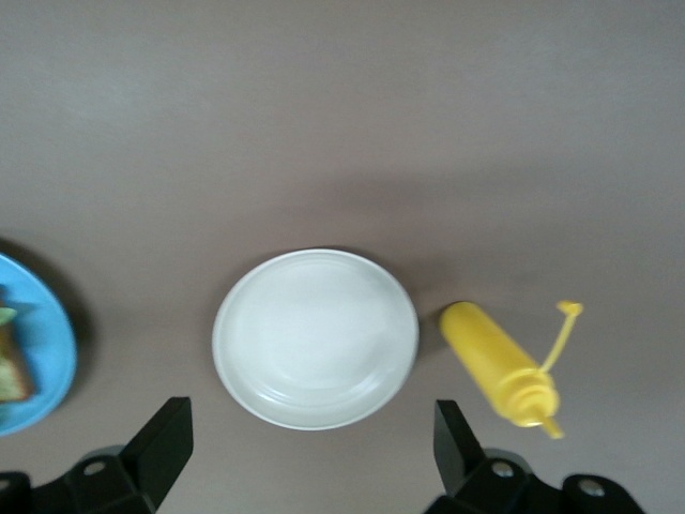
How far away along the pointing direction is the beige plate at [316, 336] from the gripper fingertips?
About 26 centimeters along the axis.

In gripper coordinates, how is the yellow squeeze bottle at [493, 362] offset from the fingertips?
The gripper should go 13 centimeters right, 4 centimeters down and 16 centimeters forward.

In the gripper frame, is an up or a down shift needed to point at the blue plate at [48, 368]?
To aim directly at the blue plate at [48, 368], the end effector must shift, in its own frame, down.

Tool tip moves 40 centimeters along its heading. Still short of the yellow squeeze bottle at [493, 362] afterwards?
no

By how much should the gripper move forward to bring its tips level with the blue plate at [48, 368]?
23 centimeters ahead.

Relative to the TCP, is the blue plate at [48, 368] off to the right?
no

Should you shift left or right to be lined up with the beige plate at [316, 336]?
Left, judging by the image.

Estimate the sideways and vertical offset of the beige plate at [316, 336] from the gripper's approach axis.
To center the beige plate at [316, 336] on the tool axis, the gripper moves 2 centimeters left and 5 centimeters down.

